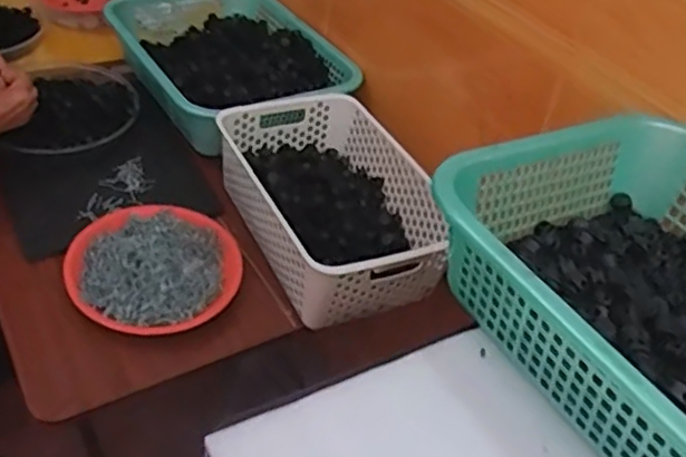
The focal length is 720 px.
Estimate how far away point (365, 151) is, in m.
0.845
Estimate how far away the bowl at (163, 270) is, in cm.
81.5
